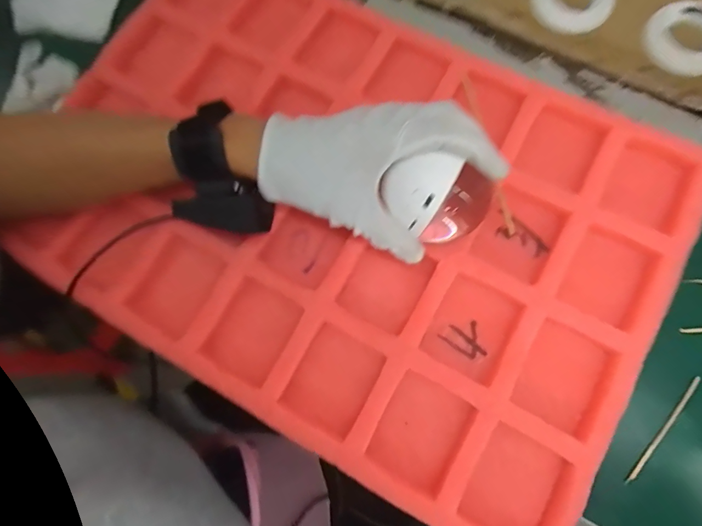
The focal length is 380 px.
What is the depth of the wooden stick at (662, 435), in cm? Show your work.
Edges: (700, 377), (627, 483)
Real size: about 9.3 cm
Apparent size = sqrt((700 - 627)^2 + (483 - 377)^2) = 129 px
Depth = focal length * real size / apparent size = 380 * 9.3 / 129 = 27.4 cm
